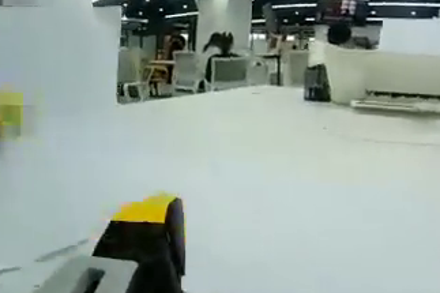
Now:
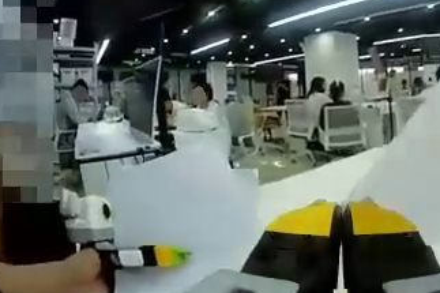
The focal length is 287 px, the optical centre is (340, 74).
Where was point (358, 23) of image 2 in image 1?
out of view
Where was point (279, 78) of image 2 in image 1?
[170, 34]
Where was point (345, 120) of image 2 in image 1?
[232, 72]
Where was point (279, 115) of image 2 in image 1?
[167, 69]
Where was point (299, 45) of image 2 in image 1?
[194, 1]
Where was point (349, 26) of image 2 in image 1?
out of view
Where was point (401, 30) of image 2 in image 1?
out of view
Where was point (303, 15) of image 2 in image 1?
out of view
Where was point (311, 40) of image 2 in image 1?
out of view
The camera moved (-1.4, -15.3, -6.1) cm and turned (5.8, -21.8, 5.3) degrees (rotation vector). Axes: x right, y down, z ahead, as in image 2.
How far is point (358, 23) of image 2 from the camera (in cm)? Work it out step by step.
Match in image 1: out of view, so can't triangulate
Estimated depth ≈ 478.2 cm
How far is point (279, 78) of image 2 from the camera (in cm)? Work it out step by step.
Match in image 1: (170, 34)
Lens distortion: too large to triangulate
Estimated depth ≈ 462.0 cm
